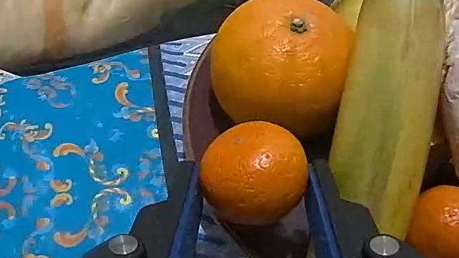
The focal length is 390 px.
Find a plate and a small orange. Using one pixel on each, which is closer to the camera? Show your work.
Plate: pixel (201, 122), depth ≈ 16.7 cm
Small orange: pixel (252, 172), depth ≈ 10.4 cm
Depths: 10.4 < 16.7
Closer: small orange
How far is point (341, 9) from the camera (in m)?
0.203
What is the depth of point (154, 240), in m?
0.081
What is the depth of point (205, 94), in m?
0.177
